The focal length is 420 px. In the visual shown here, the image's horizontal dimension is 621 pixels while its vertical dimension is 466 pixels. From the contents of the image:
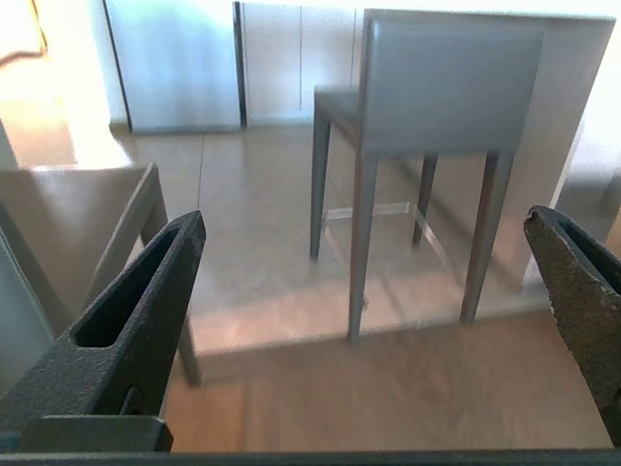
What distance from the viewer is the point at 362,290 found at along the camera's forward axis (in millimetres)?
1019

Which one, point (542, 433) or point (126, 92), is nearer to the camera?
point (542, 433)

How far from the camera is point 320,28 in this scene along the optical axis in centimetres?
237.6

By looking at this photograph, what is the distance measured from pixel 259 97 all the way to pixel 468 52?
1929 millimetres

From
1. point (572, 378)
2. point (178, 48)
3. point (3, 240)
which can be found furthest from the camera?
point (178, 48)

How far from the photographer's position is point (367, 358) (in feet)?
3.51

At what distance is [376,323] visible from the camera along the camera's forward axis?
1172 mm

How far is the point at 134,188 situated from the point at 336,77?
2.17m

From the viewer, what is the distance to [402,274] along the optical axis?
1360 millimetres

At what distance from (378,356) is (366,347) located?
4.1 cm

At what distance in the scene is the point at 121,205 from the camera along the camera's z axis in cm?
56.4

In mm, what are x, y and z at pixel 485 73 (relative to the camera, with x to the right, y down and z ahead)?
(339, -308, 784)

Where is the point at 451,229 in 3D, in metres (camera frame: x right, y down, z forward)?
(0.552, -0.013, 1.589)

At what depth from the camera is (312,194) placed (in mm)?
1295

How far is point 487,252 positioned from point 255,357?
25.44 inches

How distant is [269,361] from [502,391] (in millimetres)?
579

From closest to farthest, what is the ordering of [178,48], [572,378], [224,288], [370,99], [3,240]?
[3,240], [370,99], [572,378], [224,288], [178,48]

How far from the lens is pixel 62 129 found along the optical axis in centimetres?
240.6

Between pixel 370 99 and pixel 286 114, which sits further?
pixel 286 114

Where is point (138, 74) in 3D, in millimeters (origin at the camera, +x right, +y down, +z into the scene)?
(-901, -835, 2255)

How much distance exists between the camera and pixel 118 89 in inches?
91.49

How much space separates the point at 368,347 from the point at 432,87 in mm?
666

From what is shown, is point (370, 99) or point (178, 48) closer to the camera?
point (370, 99)
